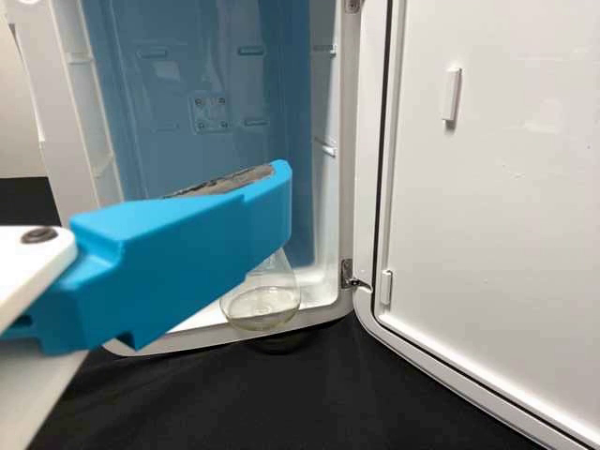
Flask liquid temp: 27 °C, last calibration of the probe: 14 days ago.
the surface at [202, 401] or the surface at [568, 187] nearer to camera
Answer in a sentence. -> The surface at [568, 187] is nearer the lens.
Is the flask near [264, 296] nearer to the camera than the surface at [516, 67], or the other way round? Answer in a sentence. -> The surface at [516, 67] is nearer.
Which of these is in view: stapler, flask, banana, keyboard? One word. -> Flask
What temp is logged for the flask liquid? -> 27 °C
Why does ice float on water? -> Ice is less dense than liquid water because its molecules sit in a more open crystal structure.
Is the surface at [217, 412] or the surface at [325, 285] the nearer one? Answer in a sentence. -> I'd say the surface at [217, 412].
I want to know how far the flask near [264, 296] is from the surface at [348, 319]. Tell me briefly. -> Just about 99 mm.
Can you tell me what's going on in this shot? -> A blue gripper finger is in front of an open white mini fridge with a blue interior, and a glass flask holding some liquid sits at the fridge's front edge.
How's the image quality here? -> It's a bit soft, but the lighting is good enough to make out the main objects.
